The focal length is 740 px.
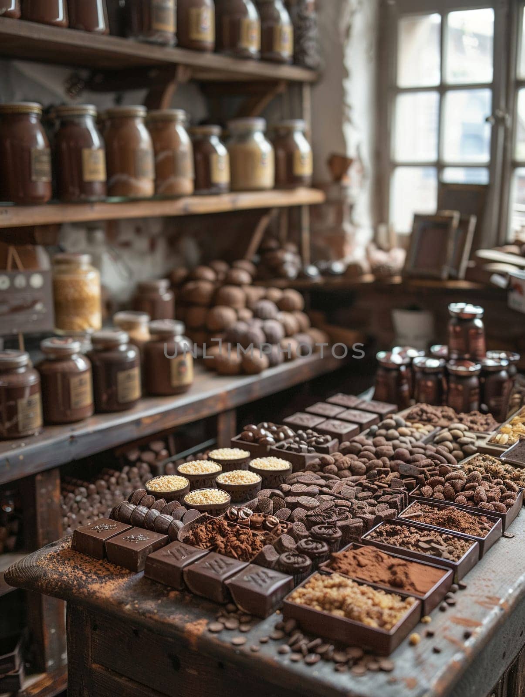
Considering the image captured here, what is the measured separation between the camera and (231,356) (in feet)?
10.5

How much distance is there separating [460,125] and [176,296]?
5.40 ft

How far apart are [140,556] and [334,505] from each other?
0.48 meters

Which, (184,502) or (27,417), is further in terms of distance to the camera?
(27,417)

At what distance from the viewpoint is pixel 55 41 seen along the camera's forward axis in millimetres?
2439

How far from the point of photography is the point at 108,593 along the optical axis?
151cm

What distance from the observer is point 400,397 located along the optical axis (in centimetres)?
270

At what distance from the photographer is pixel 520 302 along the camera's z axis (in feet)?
9.10

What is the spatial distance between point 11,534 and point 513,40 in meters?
3.03

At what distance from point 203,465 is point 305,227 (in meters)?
2.17

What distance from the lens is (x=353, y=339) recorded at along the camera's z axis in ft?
12.2

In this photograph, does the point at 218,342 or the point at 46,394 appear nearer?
the point at 46,394

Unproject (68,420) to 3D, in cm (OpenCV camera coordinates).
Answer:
(-66, 25, 252)

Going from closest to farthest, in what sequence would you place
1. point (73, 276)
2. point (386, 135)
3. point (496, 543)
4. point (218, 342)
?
point (496, 543) < point (73, 276) < point (218, 342) < point (386, 135)

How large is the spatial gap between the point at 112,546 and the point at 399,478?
77 cm

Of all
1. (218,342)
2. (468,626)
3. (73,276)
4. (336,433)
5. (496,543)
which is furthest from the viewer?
(218,342)

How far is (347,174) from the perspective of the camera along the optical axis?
3.78m

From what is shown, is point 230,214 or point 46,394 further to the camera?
point 230,214

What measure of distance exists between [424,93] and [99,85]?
5.37 feet

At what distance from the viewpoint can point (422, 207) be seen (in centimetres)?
389

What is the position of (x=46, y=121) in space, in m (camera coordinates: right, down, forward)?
(-0.76, -0.80, 2.59)

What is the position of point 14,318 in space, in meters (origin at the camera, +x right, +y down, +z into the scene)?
(-0.84, -0.10, 2.51)

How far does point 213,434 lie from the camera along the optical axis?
10.7 feet
